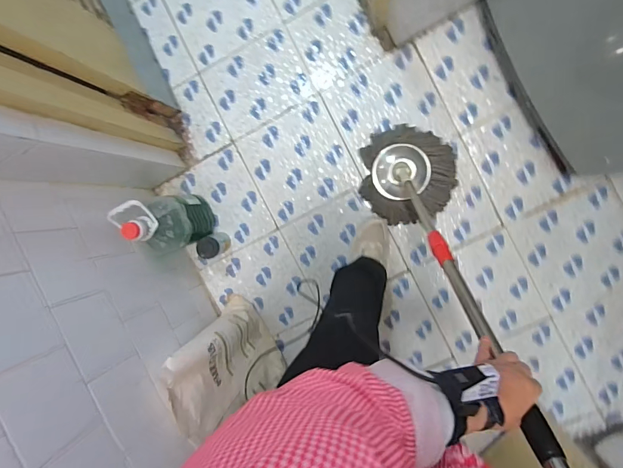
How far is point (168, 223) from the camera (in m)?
0.966
